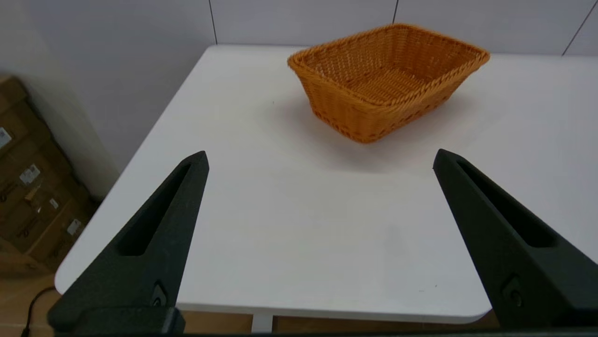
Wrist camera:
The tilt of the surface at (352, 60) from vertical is 9 degrees.
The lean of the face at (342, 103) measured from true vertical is 21 degrees.
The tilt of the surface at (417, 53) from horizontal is 85 degrees.
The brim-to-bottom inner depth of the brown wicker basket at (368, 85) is 8 cm.
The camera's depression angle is 44 degrees.
